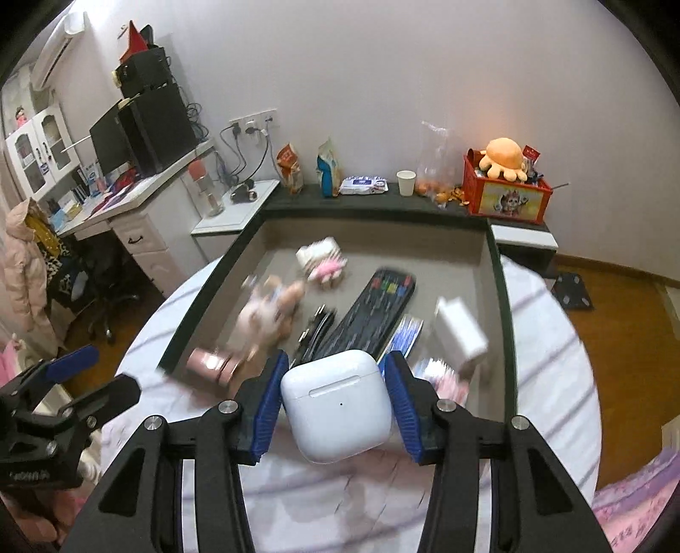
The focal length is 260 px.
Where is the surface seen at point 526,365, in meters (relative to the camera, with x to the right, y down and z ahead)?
(0.178, 0.068, 0.190)

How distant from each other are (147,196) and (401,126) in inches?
39.66

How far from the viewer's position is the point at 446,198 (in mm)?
898

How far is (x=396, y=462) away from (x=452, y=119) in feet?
3.520

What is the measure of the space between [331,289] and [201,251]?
3.383 ft

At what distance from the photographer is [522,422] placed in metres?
0.060

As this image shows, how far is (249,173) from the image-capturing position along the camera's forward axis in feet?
3.790

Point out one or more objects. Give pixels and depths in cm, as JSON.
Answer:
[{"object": "orange plush", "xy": [504, 154], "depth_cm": 67.1}, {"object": "paper cup", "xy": [406, 182], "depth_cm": 93.0}, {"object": "white earbud case", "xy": [338, 411], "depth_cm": 9.4}, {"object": "grey tray", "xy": [500, 298], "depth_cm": 19.5}, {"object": "white box", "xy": [461, 334], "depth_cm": 18.3}, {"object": "black remote", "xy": [368, 315], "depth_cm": 23.8}]

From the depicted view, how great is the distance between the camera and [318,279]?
0.280 meters

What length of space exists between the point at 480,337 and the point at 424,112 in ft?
3.173

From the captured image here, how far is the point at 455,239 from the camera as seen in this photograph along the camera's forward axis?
0.894ft

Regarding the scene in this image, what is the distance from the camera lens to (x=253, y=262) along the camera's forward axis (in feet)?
1.051

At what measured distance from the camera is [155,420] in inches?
2.42

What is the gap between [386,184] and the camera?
1.010 metres

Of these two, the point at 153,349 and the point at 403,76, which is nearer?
the point at 153,349

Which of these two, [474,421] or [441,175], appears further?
[441,175]

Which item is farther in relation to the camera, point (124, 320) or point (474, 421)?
point (124, 320)

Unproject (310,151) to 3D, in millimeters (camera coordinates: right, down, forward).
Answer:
(-110, -612, 1024)
